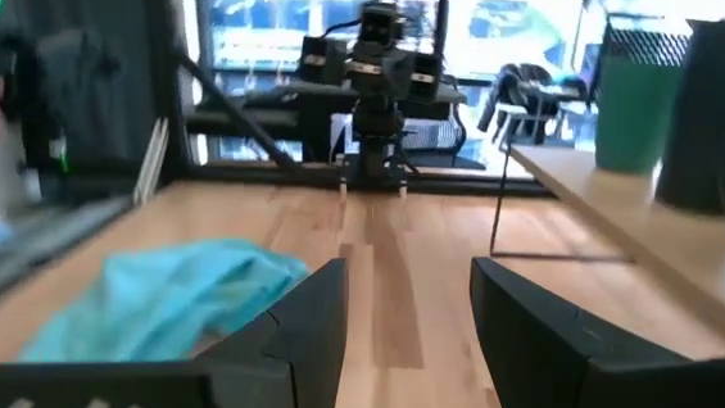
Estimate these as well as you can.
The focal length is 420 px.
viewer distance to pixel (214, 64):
3.503 m
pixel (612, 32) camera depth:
2.110 m
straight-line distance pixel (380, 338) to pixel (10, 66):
0.773 m
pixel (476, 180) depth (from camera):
0.829 m
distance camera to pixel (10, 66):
0.707 m
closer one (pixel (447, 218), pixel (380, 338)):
Pixel (380, 338)
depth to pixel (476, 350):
0.371 m
